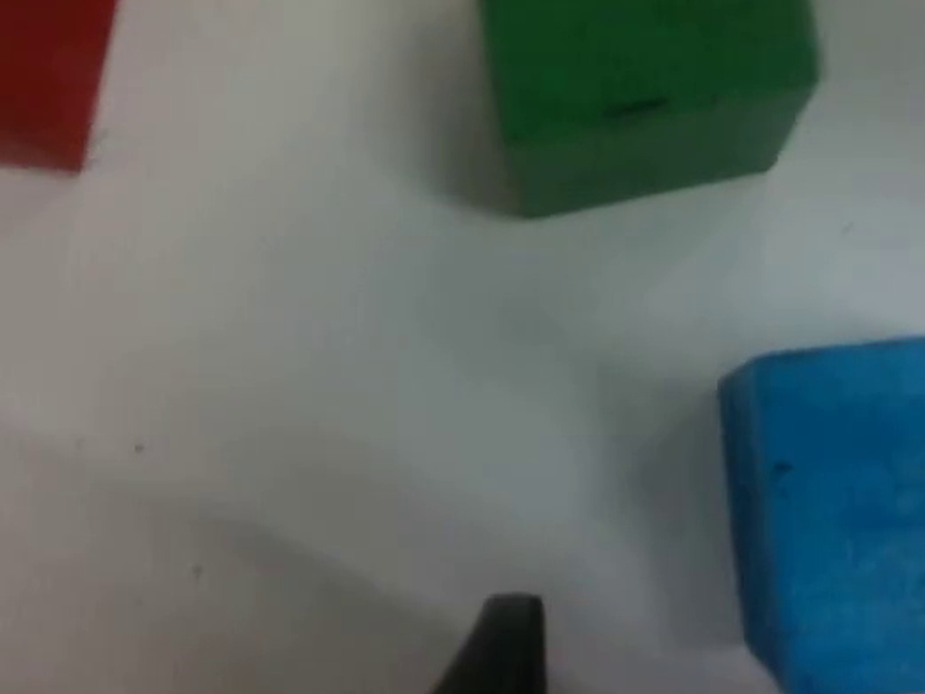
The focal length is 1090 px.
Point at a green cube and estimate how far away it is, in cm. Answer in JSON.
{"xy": [629, 59], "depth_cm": 16.0}
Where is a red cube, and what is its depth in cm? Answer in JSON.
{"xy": [55, 41], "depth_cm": 19.8}
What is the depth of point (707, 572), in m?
0.201
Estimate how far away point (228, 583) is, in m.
0.204
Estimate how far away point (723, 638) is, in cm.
19.9
